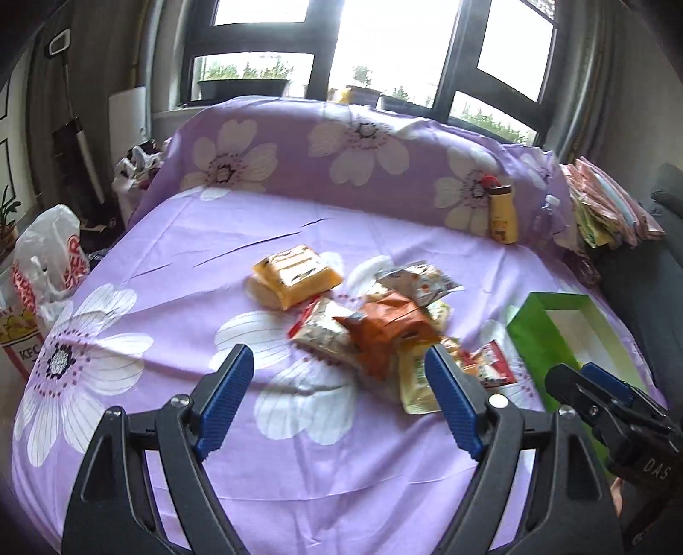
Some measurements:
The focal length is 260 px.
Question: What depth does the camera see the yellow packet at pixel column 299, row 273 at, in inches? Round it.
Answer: roughly 11 in

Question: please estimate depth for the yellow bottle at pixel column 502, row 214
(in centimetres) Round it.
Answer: roughly 52 cm

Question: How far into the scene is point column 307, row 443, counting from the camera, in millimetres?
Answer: roughly 180 mm

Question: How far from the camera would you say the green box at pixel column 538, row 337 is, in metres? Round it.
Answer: roughly 0.25 m

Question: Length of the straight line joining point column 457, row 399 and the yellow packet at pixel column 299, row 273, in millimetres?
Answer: roughly 235 mm

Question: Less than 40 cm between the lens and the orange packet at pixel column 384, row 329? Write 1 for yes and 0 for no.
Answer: 1

